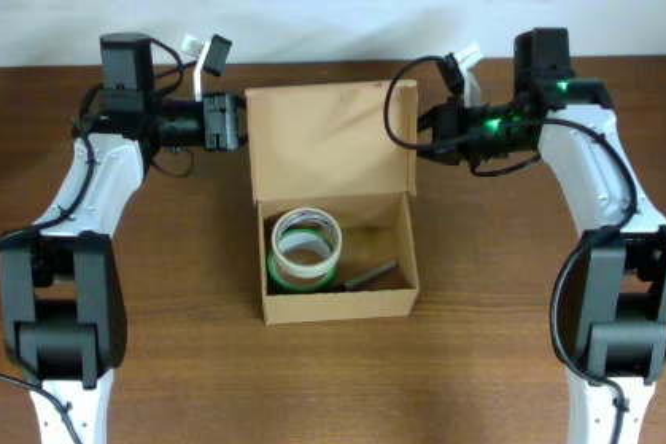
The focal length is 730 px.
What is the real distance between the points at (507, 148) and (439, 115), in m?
0.090
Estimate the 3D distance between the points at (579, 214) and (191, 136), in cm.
44.6
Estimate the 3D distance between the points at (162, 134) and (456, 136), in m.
0.340
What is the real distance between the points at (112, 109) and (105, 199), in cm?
18.9
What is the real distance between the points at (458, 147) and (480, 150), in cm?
4.1
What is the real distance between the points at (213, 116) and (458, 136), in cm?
29.1
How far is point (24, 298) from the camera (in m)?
0.614
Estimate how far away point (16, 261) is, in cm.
60.5
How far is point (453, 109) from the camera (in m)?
0.826
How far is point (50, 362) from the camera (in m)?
0.634
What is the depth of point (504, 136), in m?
0.827
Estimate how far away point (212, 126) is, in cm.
87.7
